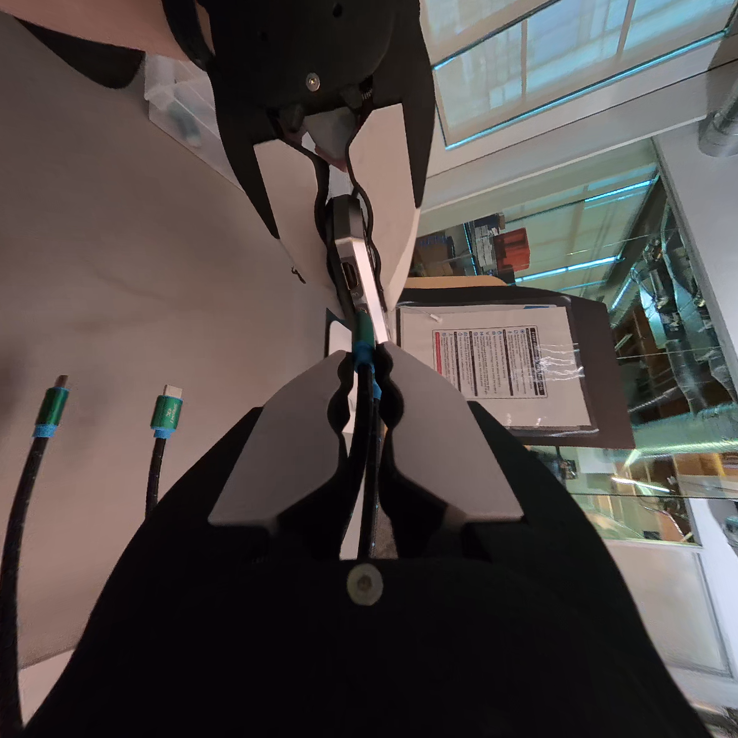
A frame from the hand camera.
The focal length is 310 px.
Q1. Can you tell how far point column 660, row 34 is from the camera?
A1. I'd estimate 230.8 cm.

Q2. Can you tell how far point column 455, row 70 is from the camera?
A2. I'd estimate 250.8 cm.

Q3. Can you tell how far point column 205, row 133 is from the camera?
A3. I'd estimate 35.7 cm.

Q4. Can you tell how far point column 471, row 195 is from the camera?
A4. I'd estimate 308.0 cm.

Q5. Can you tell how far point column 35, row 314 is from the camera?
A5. I'd estimate 23.6 cm.

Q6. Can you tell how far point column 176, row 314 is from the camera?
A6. I'd estimate 33.9 cm.

